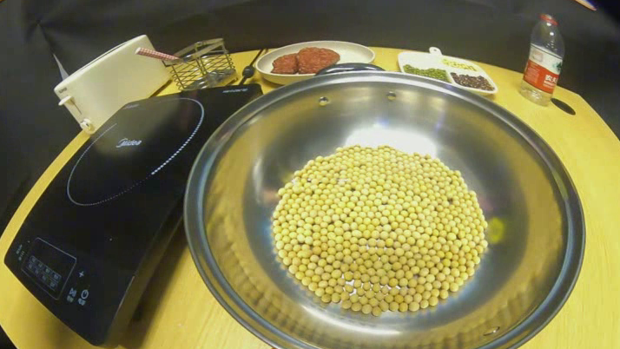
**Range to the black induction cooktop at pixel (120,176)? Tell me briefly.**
The range from the camera to the black induction cooktop at pixel (120,176) is 238 mm.

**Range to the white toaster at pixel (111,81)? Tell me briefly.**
The range from the camera to the white toaster at pixel (111,81) is 399 mm.

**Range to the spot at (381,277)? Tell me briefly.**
The range from the camera to the spot at (381,277) is 164 mm.

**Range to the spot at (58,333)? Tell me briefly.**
The range from the camera to the spot at (58,333) is 151 mm.

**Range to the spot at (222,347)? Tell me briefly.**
The range from the camera to the spot at (222,347) is 153 mm.

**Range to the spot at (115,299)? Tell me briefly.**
The range from the camera to the spot at (115,299) is 138 mm.

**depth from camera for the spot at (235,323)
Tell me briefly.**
From where the picture was taken, the spot at (235,323) is about 168 mm away.

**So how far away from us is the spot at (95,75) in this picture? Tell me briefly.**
The range from the camera to the spot at (95,75) is 360 mm.

